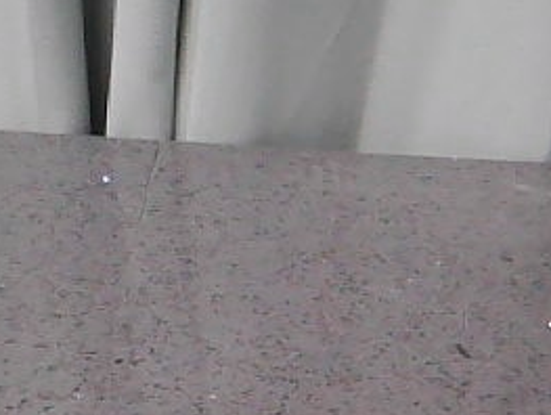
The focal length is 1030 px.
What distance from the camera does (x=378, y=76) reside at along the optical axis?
670mm

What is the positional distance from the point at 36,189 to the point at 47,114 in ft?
0.232

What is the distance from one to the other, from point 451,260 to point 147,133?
21.2 cm

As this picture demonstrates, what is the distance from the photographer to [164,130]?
0.653 meters

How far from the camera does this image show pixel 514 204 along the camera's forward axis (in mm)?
611

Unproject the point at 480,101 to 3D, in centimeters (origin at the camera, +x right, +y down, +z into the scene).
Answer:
(12.8, -6.6, 65.2)

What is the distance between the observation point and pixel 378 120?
687 mm

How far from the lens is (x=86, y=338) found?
0.483m

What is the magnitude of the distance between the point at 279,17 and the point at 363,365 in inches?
9.36

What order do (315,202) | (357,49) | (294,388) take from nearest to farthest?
(294,388), (315,202), (357,49)

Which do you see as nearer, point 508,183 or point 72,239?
point 72,239

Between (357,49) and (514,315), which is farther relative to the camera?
(357,49)

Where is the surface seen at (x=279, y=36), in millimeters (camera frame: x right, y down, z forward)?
(3, -102, 630)

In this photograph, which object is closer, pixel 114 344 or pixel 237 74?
pixel 114 344

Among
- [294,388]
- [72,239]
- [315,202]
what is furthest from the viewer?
[315,202]

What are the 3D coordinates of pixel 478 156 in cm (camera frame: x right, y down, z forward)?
(13.1, -3.3, 66.8)

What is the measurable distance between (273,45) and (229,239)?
0.137m

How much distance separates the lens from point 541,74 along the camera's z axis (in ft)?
2.062

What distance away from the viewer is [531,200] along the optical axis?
617 mm

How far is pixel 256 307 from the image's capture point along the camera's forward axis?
51.1cm

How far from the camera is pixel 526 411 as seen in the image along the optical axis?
458 millimetres

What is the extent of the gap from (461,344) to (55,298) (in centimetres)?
20.0

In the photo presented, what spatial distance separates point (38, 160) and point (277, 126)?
152 mm
